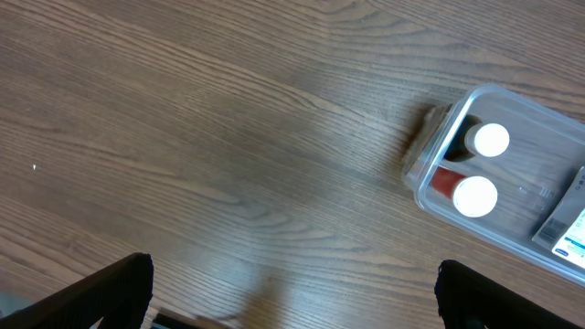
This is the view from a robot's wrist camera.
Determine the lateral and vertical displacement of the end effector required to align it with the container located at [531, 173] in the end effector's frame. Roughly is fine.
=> Right 30 cm / down 10 cm.
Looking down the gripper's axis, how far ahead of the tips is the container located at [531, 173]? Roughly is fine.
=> 26 cm.
